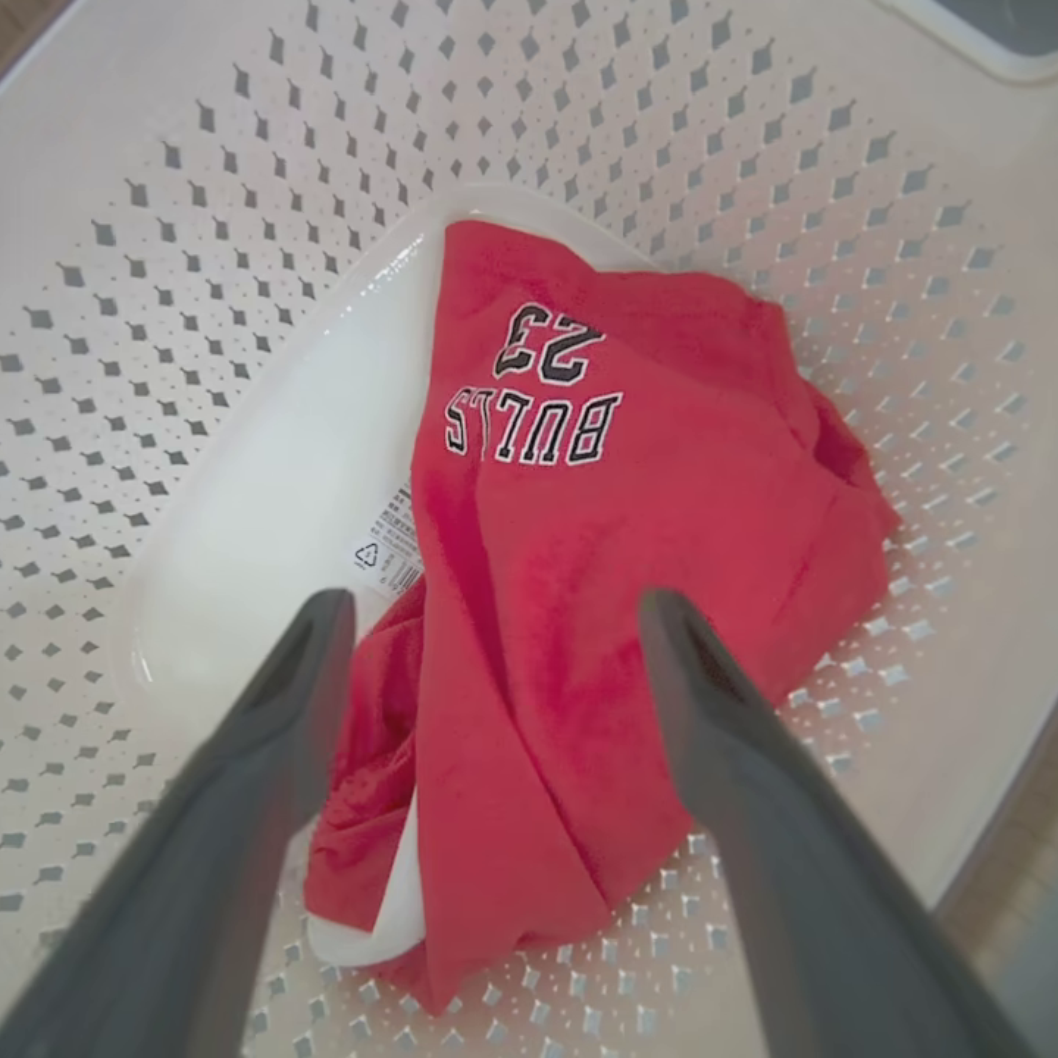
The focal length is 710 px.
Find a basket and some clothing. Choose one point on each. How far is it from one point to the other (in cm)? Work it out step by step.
Basket: pixel (15, 468), depth: about 19.2 cm
Clothing: pixel (635, 460), depth: about 20.7 cm
Gap in the image plane: about 17.4 cm
Depth gap = 20.7 - 19.2 = 1.5 cm
Distance = sqrt(gap in the image plane^2 + depth gap^2) = sqrt(17.4^2 + 1.5^2) = 17.5 cm
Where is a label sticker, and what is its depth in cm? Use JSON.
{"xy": [387, 560], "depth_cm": 27.1}
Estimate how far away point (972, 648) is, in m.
0.162
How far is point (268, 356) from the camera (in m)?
0.260
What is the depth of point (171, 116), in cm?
17.1
